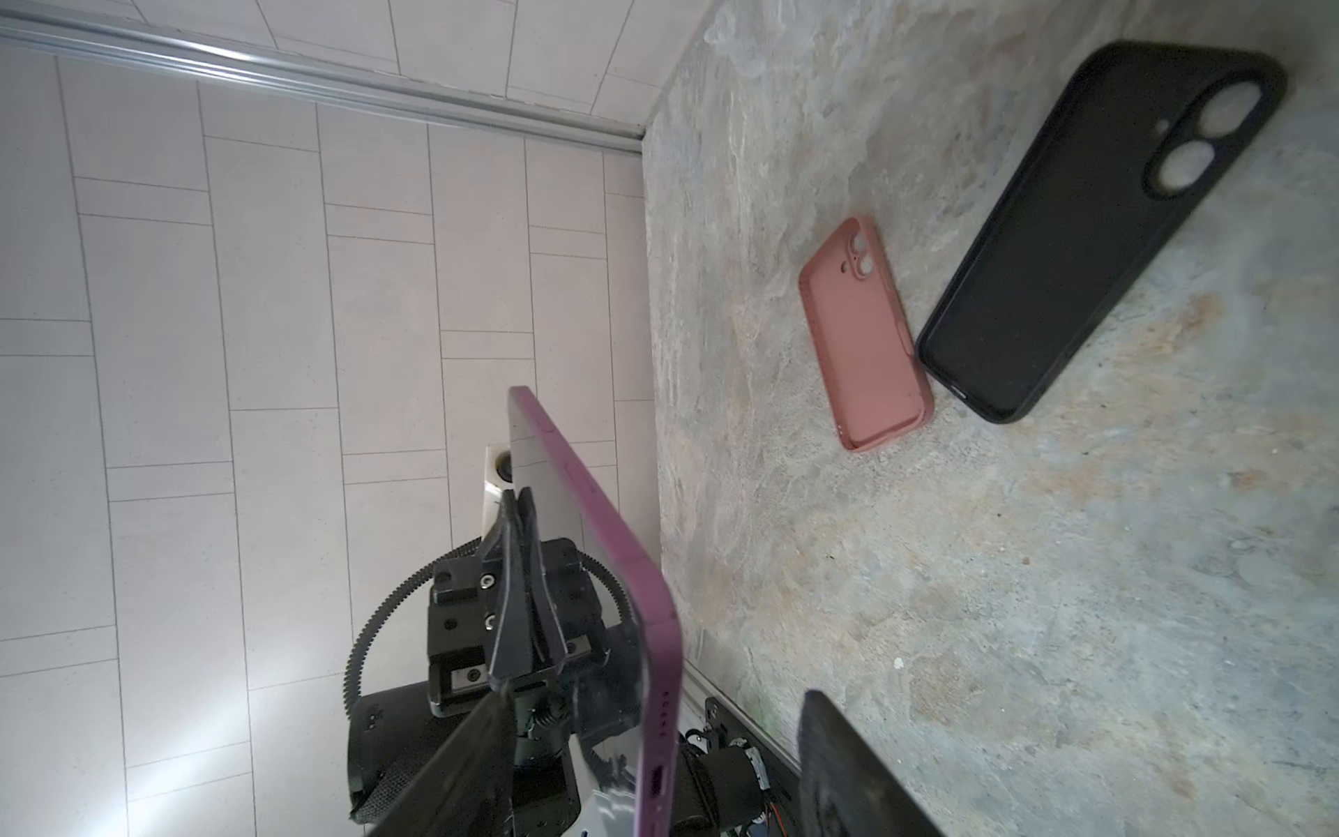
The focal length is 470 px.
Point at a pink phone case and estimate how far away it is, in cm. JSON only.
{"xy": [876, 385], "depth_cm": 33.2}
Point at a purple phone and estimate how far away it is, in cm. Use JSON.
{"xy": [588, 515], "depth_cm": 10.4}
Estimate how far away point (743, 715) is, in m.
0.523
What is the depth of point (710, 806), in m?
0.451
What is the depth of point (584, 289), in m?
0.749
